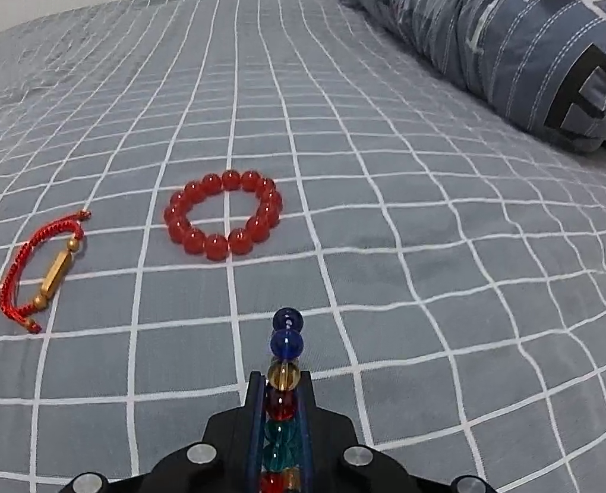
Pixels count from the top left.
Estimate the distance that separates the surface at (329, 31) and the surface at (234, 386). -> ~743 mm
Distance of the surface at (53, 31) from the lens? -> The camera is 678 mm from the surface at (53, 31).
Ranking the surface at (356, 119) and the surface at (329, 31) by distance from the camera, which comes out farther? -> The surface at (329, 31) sits farther back.
